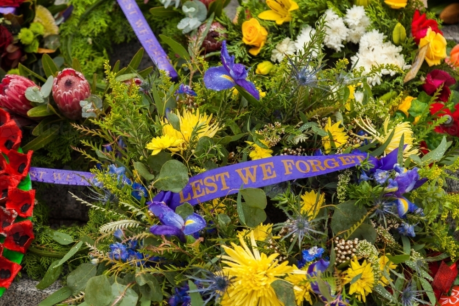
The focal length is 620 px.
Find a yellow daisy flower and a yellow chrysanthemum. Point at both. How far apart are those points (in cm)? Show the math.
Yellow daisy flower: pixel (189, 127), depth ≈ 103.3 cm
Yellow chrysanthemum: pixel (394, 139), depth ≈ 105.6 cm
Difference in the image plane ≈ 35.0 cm
Depth difference = 105.6 - 103.3 = 2.3 cm
Distance = sqrt(difference in the image plane^2 + depth difference^2) = sqrt(35.0^2 + 2.3^2) = 35.1 cm
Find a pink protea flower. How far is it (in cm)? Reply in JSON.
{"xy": [70, 92], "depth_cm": 119.2}
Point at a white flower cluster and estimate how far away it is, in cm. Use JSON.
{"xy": [377, 56], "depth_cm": 122.8}
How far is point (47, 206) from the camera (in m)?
1.292
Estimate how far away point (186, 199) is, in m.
1.020
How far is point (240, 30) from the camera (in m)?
1.331
